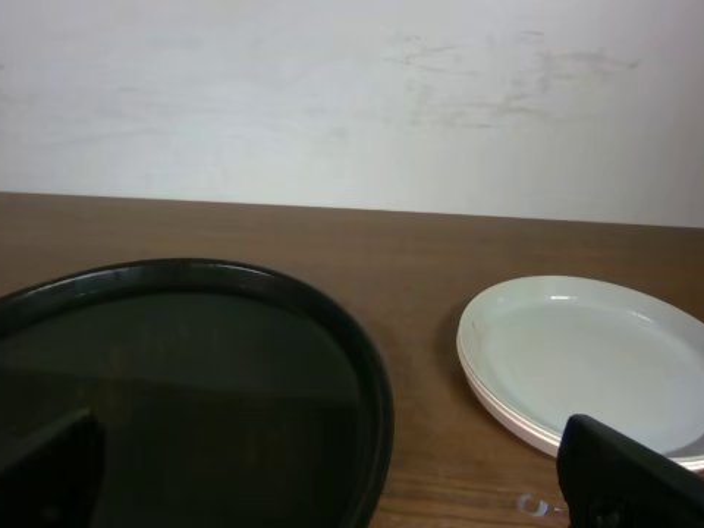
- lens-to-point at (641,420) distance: 12.3 inches
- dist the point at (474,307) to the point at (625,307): 5.0 inches
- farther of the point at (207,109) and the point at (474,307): the point at (207,109)
